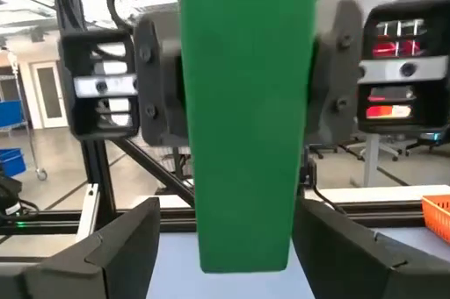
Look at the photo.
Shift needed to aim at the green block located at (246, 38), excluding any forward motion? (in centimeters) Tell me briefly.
Move 0.0 centimetres right and 5.9 centimetres up to align with the green block located at (246, 38).
